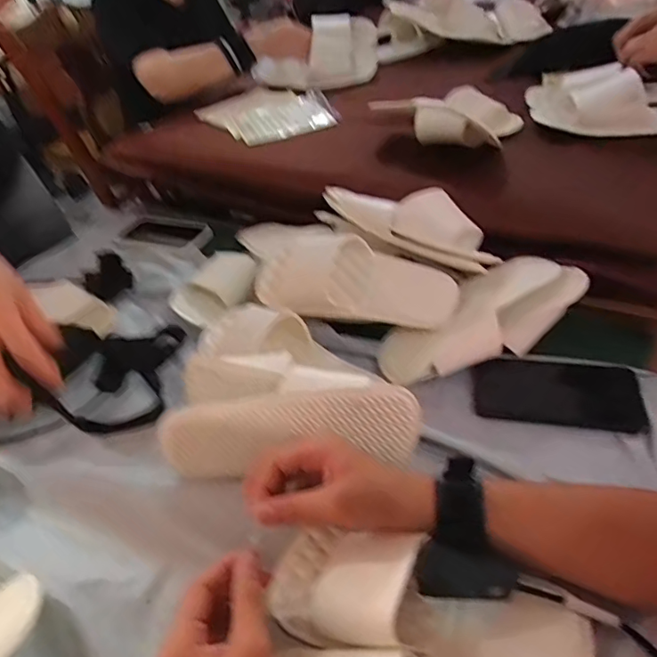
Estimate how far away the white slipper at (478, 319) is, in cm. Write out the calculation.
Edges: (381, 372), (586, 273)
True size across the view ≈ 26.1 cm
Size in the image = √((586 − 381)² + (372 − 273)²) = 228 px
Focal length ≈ 510 px
Depth = focal length × true size ÷ size in the image = 510 × 26.1 ÷ 228 = 58.4 cm
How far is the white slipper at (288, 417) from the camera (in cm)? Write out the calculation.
Edges: (158, 439), (421, 419)
True size across the view ≈ 25.8 cm
Size in the image = √((421 − 158)² + (439 − 419)²) = 264 px
Depth = focal length × true size ÷ size in the image = 510 × 25.8 ÷ 264 = 49.8 cm
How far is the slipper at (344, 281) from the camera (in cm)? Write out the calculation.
Edges: (261, 267), (459, 290)
True size across the view ≈ 23.4 cm
Size in the image = √((459 − 261)² + (290 − 267)²) = 199 px
Depth = focal length × true size ÷ size in the image = 510 × 23.4 ÷ 199 = 60.0 cm
